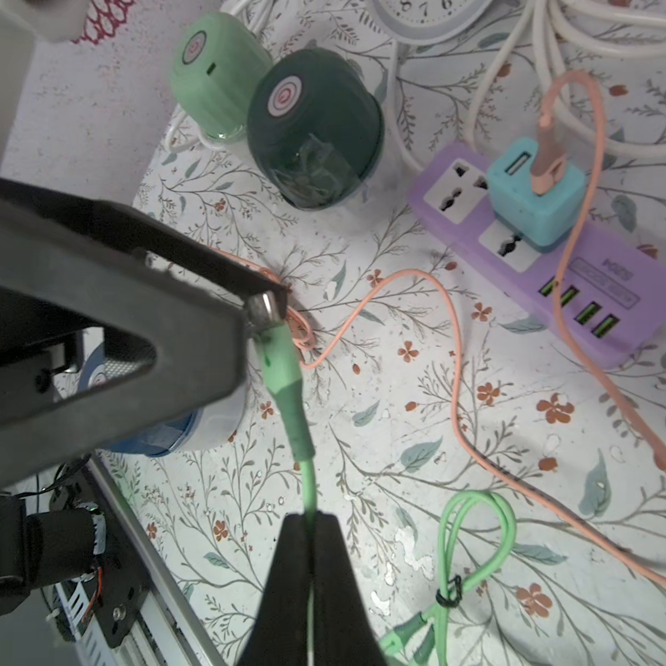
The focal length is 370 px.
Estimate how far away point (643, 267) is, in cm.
18.4
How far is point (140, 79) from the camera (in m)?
0.557
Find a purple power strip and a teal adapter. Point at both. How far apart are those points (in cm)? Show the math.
Purple power strip: at (620, 281), depth ≈ 18.7 cm
Teal adapter: at (539, 218), depth ≈ 17.8 cm
Gap in the image plane ≈ 5.4 cm
Depth gap = 18.7 - 17.8 = 0.9 cm
Straight-line distance = sqrt(gap in the image plane^2 + depth gap^2) = sqrt(5.4^2 + 0.9^2) = 5.5 cm
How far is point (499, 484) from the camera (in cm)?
22.1
